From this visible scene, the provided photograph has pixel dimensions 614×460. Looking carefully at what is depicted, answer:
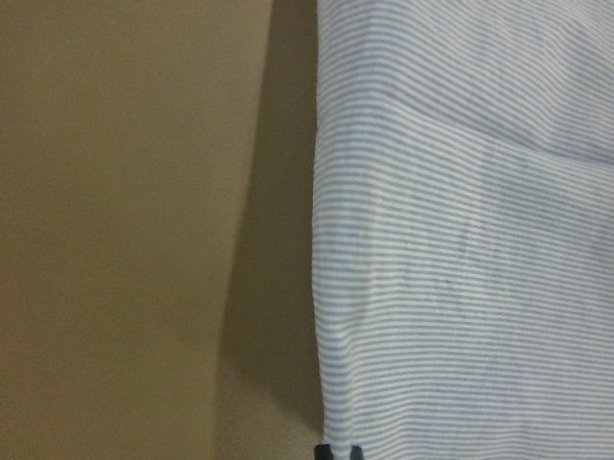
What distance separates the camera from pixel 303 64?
0.180 metres

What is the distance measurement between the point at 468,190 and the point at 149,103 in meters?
0.138

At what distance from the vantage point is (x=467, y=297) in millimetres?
202

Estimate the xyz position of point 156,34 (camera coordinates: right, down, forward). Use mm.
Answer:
(-56, -73, 165)

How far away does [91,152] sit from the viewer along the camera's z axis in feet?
0.530

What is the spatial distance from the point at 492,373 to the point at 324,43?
0.537 feet

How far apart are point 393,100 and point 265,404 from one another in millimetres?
132

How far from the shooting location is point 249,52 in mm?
174

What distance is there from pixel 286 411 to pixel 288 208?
8.3 cm

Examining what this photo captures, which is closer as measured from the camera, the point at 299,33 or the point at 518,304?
the point at 299,33

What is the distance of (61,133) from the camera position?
15.9cm

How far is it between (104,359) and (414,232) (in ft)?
0.430

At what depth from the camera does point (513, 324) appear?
0.213 m

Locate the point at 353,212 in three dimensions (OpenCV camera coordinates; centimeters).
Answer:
(1.7, -0.8, 16.7)

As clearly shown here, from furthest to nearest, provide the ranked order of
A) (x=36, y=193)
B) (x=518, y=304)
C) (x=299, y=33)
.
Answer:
(x=518, y=304)
(x=299, y=33)
(x=36, y=193)

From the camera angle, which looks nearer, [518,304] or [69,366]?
[69,366]

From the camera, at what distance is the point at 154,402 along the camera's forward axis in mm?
170

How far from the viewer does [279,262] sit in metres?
0.180

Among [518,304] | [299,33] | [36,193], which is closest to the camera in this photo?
[36,193]

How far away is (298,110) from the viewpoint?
18.0cm

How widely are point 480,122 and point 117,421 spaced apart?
193mm

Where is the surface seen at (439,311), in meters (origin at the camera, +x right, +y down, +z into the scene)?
(0.058, 0.035, 0.196)

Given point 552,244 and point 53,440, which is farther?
point 552,244
